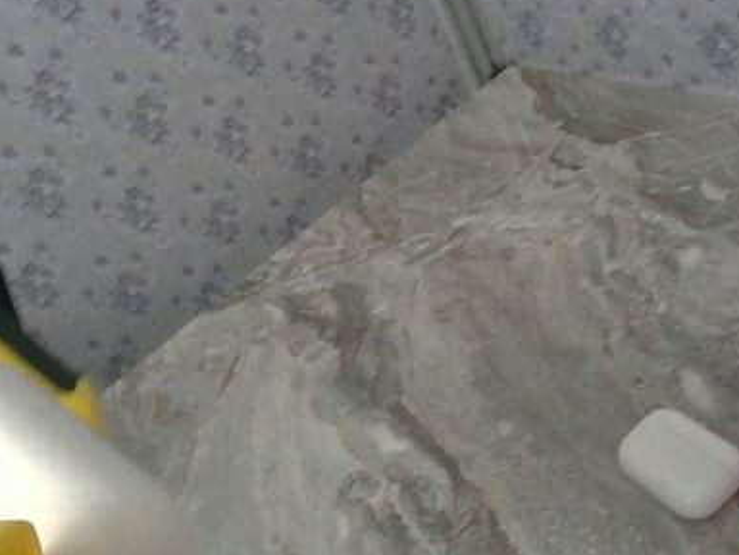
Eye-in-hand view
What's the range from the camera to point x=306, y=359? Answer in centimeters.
60.2 centimeters

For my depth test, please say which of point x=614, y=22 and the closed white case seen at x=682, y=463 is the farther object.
Point x=614, y=22

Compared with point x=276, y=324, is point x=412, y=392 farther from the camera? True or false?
False

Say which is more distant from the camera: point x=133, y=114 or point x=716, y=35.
Point x=133, y=114

